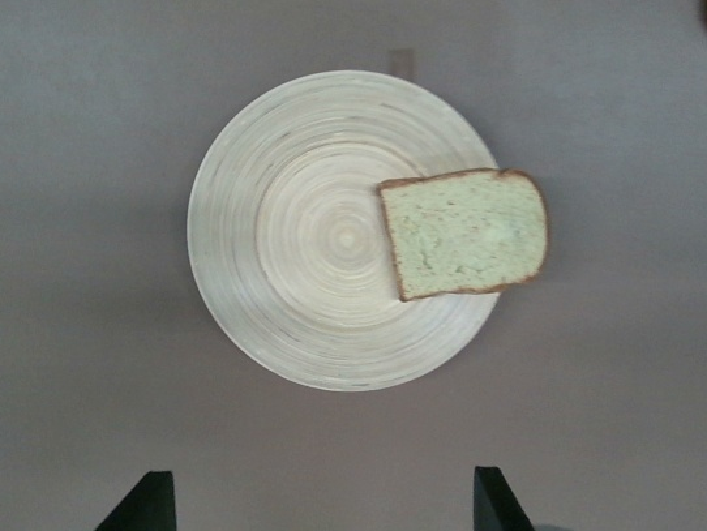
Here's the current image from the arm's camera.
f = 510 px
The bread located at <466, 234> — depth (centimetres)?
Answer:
45 centimetres.
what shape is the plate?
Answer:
It's round.
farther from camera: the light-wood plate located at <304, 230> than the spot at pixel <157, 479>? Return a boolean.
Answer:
True
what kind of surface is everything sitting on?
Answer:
It's a plain, greyish flat surface.
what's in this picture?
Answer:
A slice of bread hanging partly over the right edge of a pale round plate on a grey surface, with two dark gripper fingers at the bottom.
